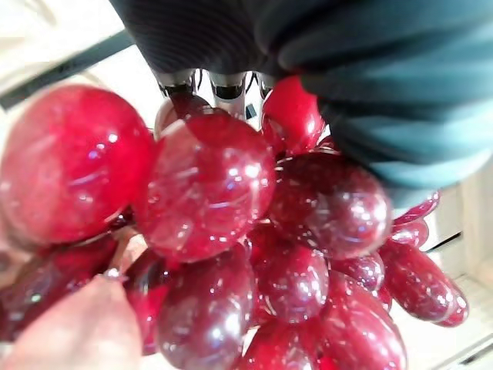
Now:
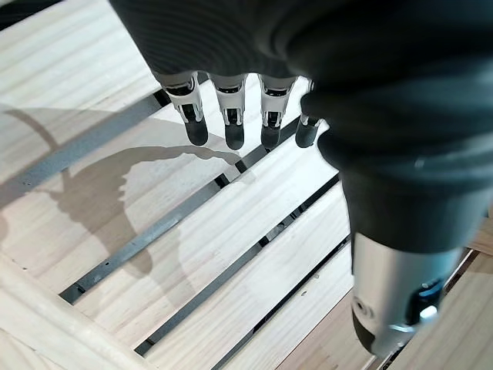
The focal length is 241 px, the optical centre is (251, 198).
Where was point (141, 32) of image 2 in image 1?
on the gripper
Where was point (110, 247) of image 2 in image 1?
hidden
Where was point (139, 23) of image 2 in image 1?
on the gripper
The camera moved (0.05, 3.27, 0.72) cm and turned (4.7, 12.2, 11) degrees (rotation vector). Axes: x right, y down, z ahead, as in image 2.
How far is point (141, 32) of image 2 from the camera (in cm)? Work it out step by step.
Match in image 1: it moves with the camera, so can't triangulate
Depth by eye ~ 6.7 cm
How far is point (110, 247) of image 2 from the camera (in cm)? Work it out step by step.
Match in image 1: hidden, so can't triangulate
Depth by eye ~ 17.0 cm
